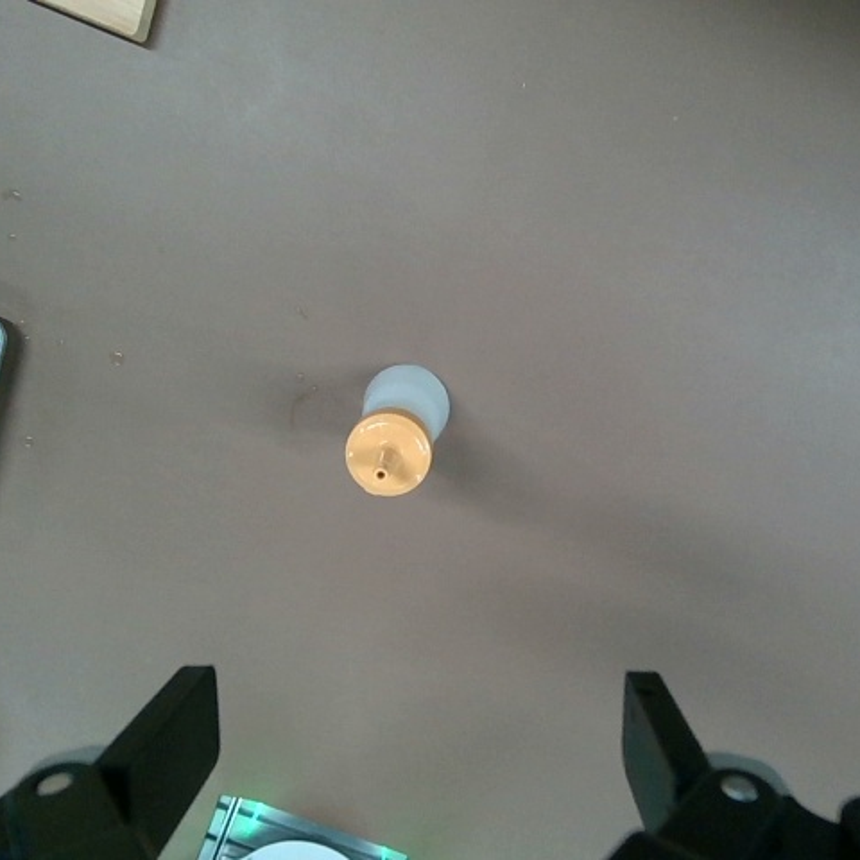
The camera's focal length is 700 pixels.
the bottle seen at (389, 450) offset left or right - Left 3.7 cm
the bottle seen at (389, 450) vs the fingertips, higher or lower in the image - Higher
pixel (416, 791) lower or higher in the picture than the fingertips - Lower
